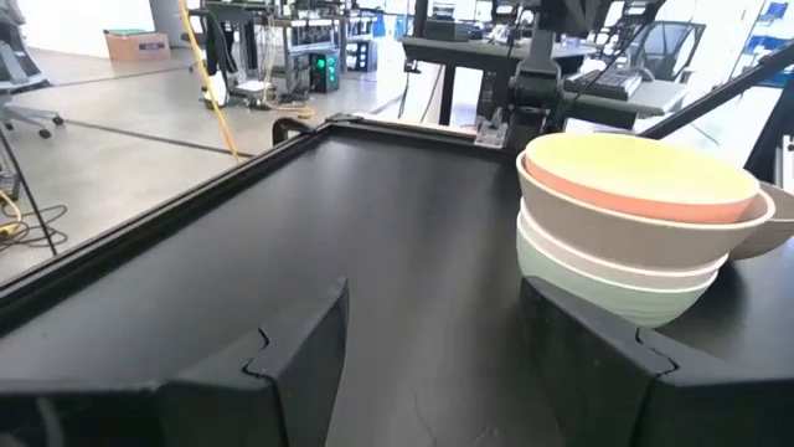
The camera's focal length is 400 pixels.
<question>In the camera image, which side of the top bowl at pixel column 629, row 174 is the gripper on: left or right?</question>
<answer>left</answer>
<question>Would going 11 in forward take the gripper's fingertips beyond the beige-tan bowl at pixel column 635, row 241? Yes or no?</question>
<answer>yes</answer>
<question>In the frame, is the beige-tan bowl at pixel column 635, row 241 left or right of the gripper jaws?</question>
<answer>right</answer>
